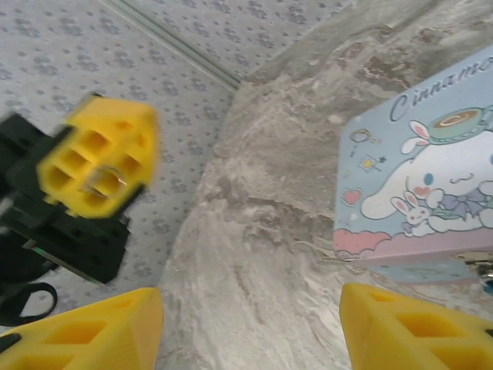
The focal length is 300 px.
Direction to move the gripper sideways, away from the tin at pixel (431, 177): left.
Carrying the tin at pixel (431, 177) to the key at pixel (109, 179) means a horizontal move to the left in the frame.
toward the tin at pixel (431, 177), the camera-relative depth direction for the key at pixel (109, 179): farther
